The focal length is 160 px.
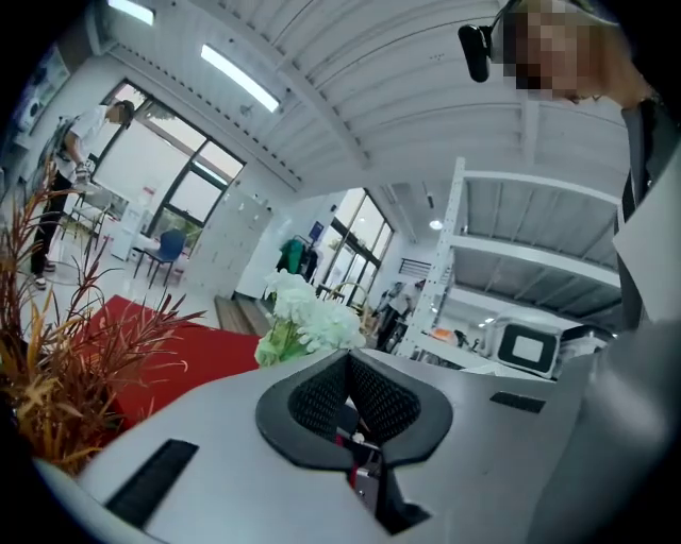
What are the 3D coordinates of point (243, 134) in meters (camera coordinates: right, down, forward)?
(-1.883, -2.507, 2.130)

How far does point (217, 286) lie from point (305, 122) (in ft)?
9.31

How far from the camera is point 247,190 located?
2562mm

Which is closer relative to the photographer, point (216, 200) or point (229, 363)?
point (229, 363)

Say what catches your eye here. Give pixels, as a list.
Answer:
- flowers (309, 319)

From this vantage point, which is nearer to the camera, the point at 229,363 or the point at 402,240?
the point at 229,363

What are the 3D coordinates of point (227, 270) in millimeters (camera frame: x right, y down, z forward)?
(-1979, 1, 2342)

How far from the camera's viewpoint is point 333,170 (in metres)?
2.47

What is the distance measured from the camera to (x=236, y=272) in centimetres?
245.8

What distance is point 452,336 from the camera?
0.70 metres

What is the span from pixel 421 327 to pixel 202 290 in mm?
3022

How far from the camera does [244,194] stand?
2.26 meters

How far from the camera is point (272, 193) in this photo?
2.93m

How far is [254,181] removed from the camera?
2622 mm

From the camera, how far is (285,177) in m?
2.97

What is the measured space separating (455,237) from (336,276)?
14.840 ft

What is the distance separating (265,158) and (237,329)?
119.40 inches

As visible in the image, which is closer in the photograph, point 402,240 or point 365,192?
point 365,192
